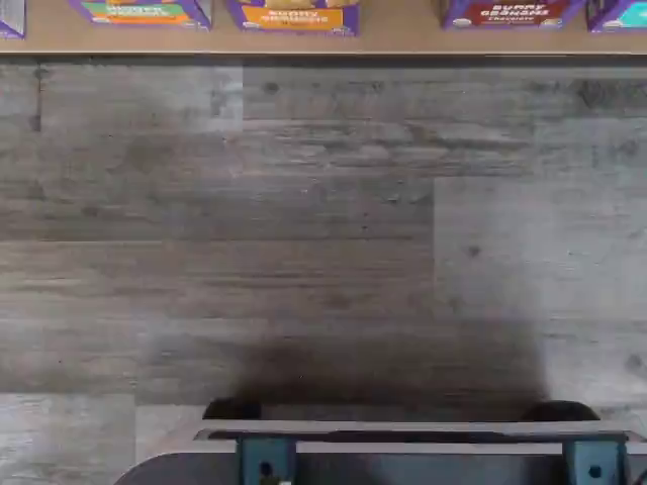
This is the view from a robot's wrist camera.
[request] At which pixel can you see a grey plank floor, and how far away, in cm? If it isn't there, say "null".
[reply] (325, 222), 79.5 cm
